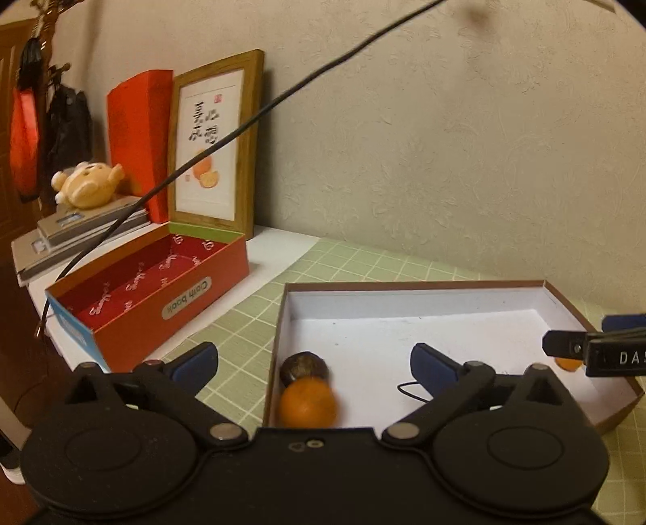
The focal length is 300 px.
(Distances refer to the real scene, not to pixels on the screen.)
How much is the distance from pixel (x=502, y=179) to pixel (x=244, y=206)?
412 millimetres.

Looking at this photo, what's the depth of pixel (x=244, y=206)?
494 millimetres.

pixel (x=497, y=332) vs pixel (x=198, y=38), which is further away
Pixel (x=198, y=38).

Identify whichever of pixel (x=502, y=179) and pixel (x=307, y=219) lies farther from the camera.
Pixel (x=307, y=219).

